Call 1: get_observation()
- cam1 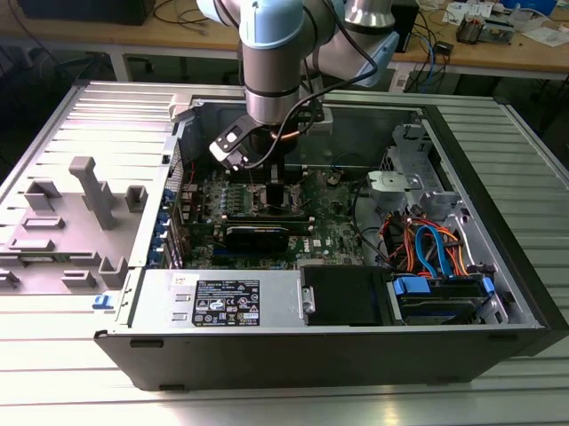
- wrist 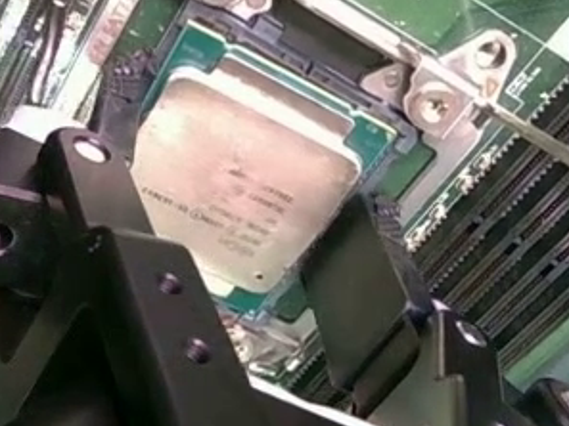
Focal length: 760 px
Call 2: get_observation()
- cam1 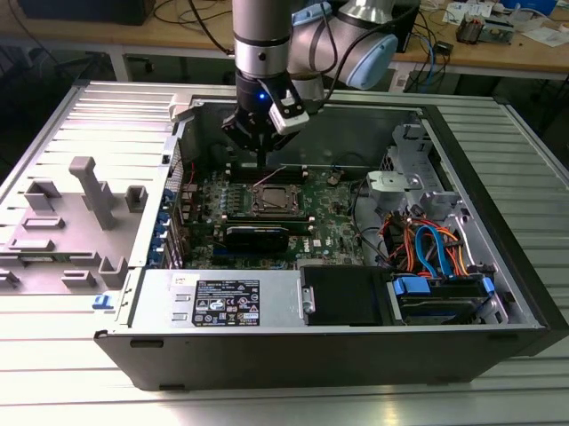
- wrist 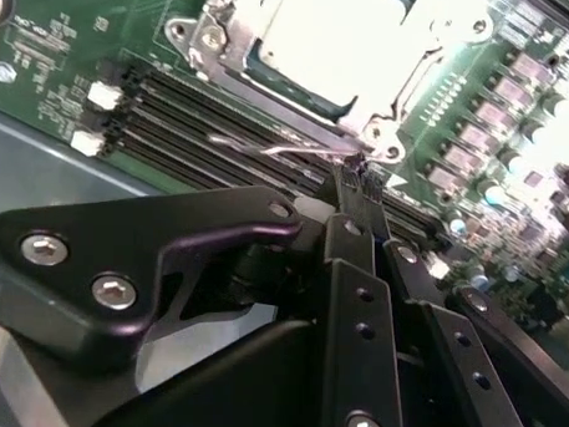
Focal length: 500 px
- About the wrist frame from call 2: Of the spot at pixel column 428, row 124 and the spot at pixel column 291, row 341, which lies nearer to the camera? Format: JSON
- {"answer": "spot at pixel column 291, row 341"}
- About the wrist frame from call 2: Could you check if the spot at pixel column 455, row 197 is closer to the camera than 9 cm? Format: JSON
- {"answer": false}
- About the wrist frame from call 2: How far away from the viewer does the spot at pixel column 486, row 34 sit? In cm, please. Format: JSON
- {"answer_cm": 17.6}
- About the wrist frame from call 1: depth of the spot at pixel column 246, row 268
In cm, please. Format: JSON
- {"answer_cm": 16.0}
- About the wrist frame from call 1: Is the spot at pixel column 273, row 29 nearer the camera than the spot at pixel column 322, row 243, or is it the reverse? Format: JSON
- {"answer": "spot at pixel column 273, row 29"}
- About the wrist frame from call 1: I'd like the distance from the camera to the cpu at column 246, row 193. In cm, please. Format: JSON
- {"answer_cm": 15.0}
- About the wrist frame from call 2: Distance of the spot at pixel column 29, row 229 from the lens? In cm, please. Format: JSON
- {"answer_cm": 7.8}
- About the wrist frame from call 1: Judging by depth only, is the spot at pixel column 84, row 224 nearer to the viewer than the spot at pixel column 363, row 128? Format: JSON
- {"answer": true}
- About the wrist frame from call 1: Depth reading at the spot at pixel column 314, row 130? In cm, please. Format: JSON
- {"answer_cm": 14.5}
